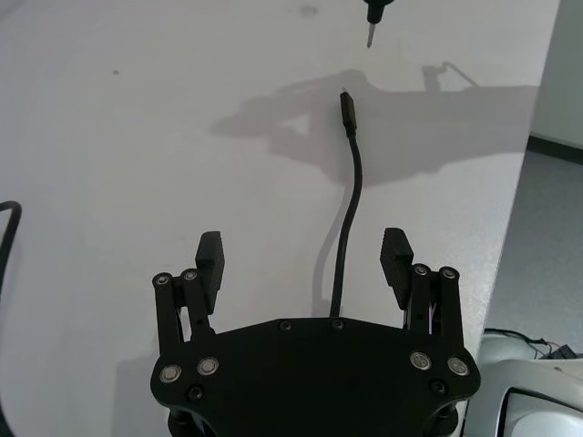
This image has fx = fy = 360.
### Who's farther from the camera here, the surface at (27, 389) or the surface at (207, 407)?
The surface at (27, 389).

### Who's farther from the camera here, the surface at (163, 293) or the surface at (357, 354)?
The surface at (163, 293).

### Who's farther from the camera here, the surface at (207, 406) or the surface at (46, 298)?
The surface at (46, 298).

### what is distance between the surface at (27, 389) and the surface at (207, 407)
19.1 centimetres.

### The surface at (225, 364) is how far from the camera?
10.6 centimetres.

